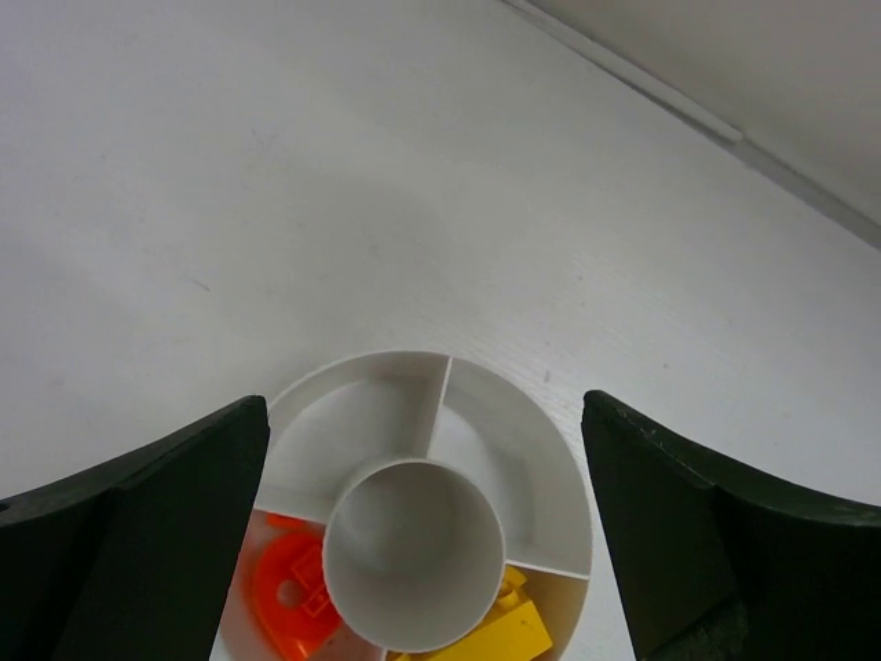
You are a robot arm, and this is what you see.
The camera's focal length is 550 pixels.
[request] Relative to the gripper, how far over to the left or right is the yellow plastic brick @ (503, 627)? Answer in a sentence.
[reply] Compared with the fingertips, the yellow plastic brick @ (503, 627) sits off to the side by 2.8 cm right.
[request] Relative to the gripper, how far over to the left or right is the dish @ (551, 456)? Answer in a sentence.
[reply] Compared with the fingertips, the dish @ (551, 456) sits off to the side by 5.1 cm right.
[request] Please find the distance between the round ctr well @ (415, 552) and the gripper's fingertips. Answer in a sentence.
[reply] Measured at the fingertips, my distance to the round ctr well @ (415, 552) is 14.9 cm.
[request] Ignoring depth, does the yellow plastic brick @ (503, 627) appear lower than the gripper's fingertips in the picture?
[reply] Yes.
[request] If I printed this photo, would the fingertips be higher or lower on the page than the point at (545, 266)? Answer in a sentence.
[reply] The fingertips are lower in the photo.
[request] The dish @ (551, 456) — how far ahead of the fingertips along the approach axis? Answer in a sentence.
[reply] Along the tool axis, the dish @ (551, 456) sits beyond the tool tip by 2.6 cm.
